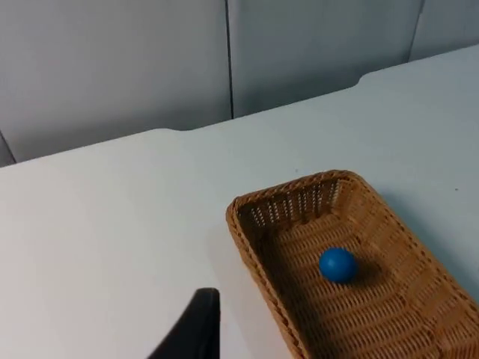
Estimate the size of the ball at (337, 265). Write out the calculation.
Physical span ≈ 4.6 cm
Edge pixels: (319, 265), (358, 265)
Span in the image = 358 − 319 = 39 px
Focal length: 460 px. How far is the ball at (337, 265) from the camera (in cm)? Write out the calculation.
Distance from the camera = focal length × physical span / span in the image = 460 × 4.6 / 39 = 54.3 cm
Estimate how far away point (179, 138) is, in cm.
78.8
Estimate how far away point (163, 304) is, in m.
0.557
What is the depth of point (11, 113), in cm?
73.9
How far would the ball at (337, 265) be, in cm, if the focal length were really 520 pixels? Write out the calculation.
Distance from the camera = focal length × physical span / span in the image = 520 × 4.6 / 39 = 61.3 cm
